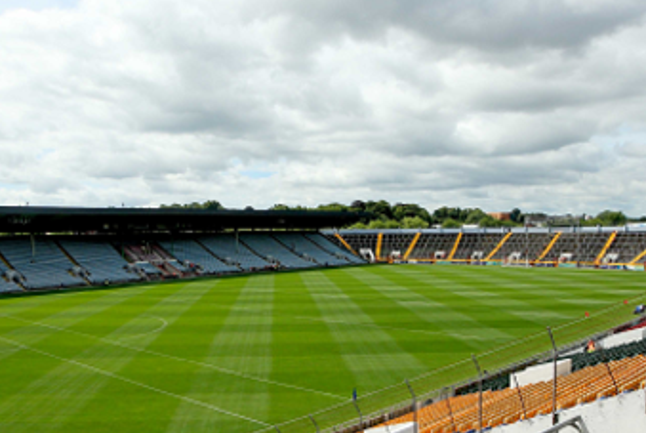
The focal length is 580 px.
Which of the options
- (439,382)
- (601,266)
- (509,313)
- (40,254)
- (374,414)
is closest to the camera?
(374,414)

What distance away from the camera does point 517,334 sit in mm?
34371

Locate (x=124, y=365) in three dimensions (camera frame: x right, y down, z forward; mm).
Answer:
(-9774, 7375, 26897)

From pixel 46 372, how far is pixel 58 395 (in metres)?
3.83

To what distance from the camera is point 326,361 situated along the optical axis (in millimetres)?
28135

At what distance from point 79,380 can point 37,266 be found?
4271 centimetres

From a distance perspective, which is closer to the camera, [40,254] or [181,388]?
[181,388]

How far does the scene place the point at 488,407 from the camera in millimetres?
15056

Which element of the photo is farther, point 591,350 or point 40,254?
point 40,254

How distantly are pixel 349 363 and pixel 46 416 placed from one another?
14.0 metres

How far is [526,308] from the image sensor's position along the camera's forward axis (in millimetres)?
44034

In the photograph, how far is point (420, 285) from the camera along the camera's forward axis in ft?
193

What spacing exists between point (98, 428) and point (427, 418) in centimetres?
1121

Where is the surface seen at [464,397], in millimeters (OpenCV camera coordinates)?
(4555, 6062, 19351)

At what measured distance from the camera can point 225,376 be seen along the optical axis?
25.4 m

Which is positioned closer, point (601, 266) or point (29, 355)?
point (29, 355)

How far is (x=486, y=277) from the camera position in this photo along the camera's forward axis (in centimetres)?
6639

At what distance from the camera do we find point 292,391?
2340 centimetres

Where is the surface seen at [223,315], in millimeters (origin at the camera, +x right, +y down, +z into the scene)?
(-7284, 7339, 41039)

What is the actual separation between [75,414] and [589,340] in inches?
975

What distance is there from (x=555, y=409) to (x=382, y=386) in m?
14.5

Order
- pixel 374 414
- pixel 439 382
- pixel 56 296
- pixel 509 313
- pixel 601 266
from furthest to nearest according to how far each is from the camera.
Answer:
pixel 601 266 → pixel 56 296 → pixel 509 313 → pixel 439 382 → pixel 374 414

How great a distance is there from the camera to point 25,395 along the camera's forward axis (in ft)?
72.5
